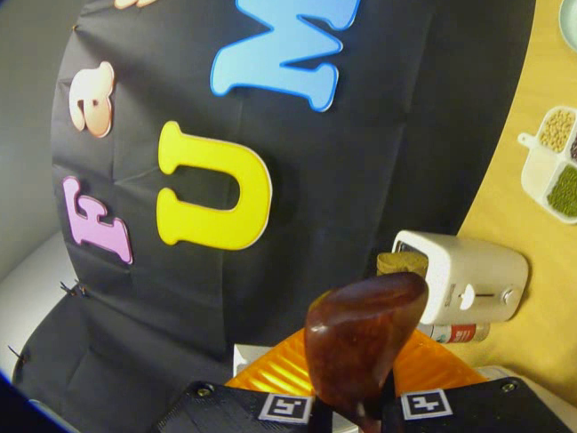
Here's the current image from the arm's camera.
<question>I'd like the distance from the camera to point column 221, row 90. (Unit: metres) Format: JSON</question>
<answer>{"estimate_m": 0.566}</answer>
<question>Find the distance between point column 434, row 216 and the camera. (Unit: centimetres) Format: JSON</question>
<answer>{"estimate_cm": 58.6}</answer>
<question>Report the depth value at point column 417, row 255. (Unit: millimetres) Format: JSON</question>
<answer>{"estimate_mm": 386}</answer>
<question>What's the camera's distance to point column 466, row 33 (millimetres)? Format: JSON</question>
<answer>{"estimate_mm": 394}</answer>
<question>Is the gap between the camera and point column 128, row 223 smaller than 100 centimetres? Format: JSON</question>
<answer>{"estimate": true}</answer>
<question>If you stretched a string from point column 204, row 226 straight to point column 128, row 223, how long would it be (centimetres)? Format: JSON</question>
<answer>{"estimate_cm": 26.5}</answer>
